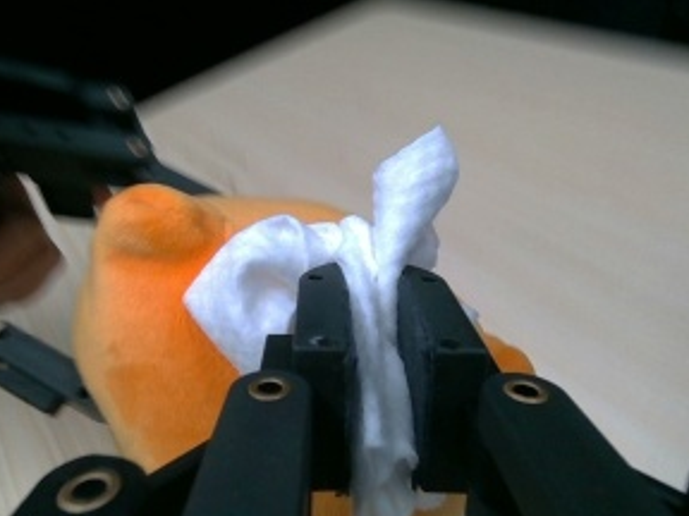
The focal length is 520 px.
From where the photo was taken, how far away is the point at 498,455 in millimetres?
61

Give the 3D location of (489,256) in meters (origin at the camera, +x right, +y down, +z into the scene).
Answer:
(0.082, -0.001, 0.302)

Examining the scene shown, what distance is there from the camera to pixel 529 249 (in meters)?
0.301

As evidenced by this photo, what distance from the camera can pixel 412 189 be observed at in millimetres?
112

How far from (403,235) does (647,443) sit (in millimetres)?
171

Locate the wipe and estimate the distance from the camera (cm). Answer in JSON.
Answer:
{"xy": [369, 299], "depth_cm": 9.8}

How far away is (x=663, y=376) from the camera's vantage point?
234mm

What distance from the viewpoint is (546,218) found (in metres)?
0.318

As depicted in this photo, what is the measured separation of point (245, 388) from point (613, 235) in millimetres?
287

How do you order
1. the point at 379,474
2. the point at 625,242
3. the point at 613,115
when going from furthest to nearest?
1. the point at 613,115
2. the point at 625,242
3. the point at 379,474

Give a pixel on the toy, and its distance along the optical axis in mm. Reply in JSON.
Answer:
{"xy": [156, 340], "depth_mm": 119}

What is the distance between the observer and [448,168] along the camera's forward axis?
0.372ft

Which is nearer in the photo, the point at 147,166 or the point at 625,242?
the point at 147,166

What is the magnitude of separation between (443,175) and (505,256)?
0.201 m

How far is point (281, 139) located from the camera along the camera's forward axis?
435mm

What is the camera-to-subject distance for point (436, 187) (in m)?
0.112

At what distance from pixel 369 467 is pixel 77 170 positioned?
141 mm

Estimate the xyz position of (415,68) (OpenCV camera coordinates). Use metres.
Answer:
(0.066, -0.178, 0.495)

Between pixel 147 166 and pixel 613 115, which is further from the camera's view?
pixel 613 115
